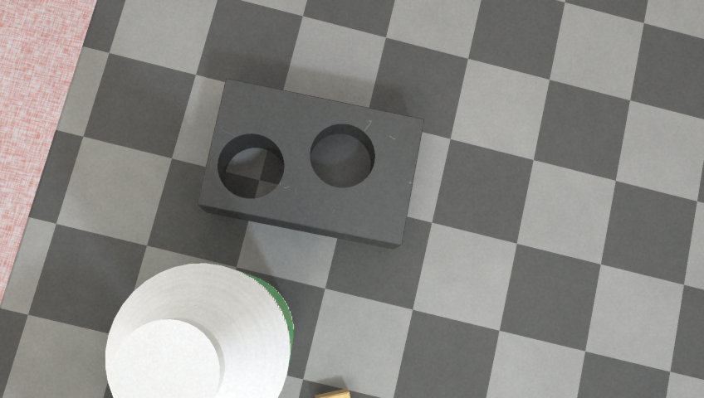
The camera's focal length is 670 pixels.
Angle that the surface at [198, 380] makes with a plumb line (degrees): 90
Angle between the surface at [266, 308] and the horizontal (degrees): 63
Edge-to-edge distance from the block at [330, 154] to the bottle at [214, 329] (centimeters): 3.1
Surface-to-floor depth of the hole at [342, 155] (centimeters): 2.3
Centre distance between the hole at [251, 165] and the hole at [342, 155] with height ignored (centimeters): 5.0
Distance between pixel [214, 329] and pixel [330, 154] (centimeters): 19.0
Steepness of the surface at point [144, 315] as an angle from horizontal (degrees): 62
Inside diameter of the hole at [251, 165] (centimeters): 3.6
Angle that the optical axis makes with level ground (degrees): 81
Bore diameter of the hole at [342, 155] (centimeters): 3.6
